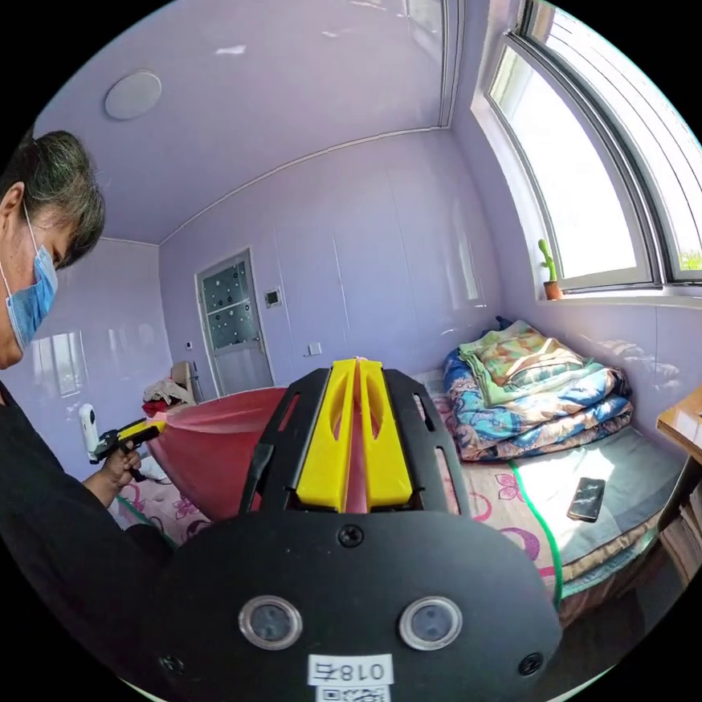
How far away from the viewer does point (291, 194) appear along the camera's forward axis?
2.03 metres

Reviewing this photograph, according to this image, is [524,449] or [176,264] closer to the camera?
[524,449]

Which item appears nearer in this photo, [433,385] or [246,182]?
[433,385]

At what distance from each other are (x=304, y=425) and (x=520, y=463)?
86.3 cm

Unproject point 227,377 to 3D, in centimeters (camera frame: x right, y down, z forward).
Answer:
(-154.7, 31.1, 258.8)

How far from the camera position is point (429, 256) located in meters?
1.84

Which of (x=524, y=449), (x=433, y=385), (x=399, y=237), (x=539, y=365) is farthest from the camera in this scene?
(x=399, y=237)

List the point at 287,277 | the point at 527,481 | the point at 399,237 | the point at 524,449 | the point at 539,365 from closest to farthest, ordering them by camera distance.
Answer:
1. the point at 527,481
2. the point at 524,449
3. the point at 539,365
4. the point at 399,237
5. the point at 287,277

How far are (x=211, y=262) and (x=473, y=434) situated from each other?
10.108 feet

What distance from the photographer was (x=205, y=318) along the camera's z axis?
2552mm

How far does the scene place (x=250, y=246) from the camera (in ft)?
7.30

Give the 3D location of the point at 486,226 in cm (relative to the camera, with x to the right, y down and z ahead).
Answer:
(121.0, -113.9, 166.4)

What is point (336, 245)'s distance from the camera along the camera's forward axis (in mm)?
2008

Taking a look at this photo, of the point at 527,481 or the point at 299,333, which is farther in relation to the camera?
the point at 299,333

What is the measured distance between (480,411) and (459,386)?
30.1cm

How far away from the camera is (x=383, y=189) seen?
1.82 metres

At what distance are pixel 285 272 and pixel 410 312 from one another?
1.28 m

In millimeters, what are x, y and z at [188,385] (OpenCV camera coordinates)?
(-2175, 438, 2550)

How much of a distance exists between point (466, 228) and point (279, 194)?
1.92 m

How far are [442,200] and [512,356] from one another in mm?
1557

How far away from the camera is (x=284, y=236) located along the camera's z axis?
6.936 ft

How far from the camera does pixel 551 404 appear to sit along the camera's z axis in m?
0.60

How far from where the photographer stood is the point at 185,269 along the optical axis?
2519mm
